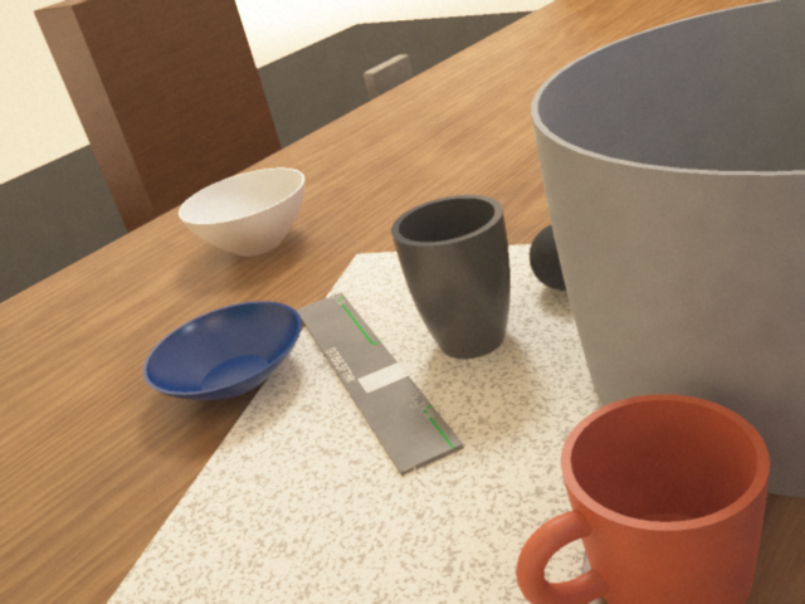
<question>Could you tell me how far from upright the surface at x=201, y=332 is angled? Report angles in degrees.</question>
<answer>45</answer>
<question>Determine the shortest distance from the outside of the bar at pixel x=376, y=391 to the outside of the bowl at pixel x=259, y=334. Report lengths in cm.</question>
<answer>1.9</answer>
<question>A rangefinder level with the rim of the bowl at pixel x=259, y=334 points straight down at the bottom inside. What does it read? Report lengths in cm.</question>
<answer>2.4</answer>
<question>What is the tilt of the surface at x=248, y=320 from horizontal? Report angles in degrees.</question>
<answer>44</answer>
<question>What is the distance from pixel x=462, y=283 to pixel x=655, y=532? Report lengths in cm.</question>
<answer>19.9</answer>
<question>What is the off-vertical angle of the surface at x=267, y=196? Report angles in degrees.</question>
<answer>35</answer>
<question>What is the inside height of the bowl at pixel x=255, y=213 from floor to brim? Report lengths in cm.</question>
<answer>4.5</answer>
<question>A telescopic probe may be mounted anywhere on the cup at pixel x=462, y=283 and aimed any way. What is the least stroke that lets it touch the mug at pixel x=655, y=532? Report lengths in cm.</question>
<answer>13.3</answer>
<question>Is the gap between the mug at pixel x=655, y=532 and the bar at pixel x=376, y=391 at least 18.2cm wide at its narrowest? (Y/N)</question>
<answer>N.</answer>
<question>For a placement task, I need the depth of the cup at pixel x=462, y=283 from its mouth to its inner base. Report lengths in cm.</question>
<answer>7.5</answer>
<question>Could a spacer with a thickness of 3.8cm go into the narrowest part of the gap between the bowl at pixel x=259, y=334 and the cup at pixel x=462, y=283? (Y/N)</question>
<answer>Y.</answer>
